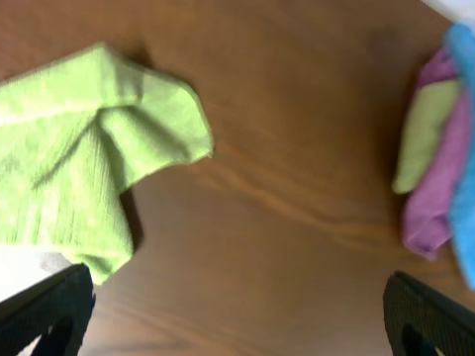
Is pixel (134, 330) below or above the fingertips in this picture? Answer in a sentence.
In the picture, pixel (134, 330) is below the fingertips.
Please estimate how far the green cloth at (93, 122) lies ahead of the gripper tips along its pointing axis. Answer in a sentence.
Only counting the approach direction, the green cloth at (93, 122) is forward of the fingertip plane by 0.261 m.
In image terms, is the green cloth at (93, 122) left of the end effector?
yep
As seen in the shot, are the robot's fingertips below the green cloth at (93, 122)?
Yep.
